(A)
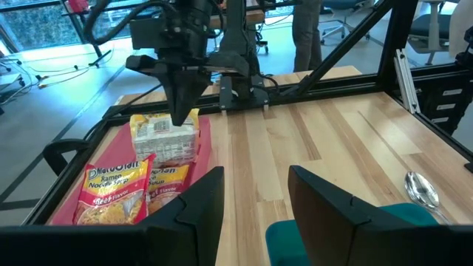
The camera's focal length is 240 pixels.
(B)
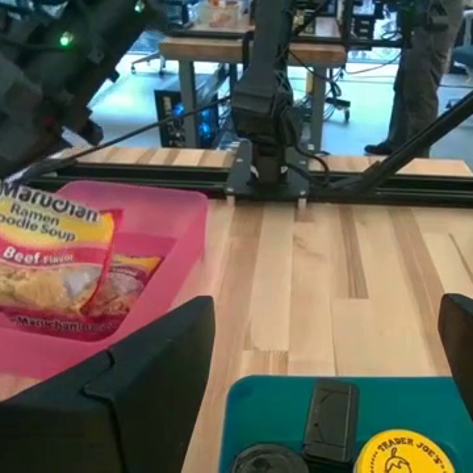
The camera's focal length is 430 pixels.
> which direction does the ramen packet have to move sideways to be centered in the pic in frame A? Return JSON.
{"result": "right"}
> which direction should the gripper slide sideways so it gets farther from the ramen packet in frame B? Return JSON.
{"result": "right"}
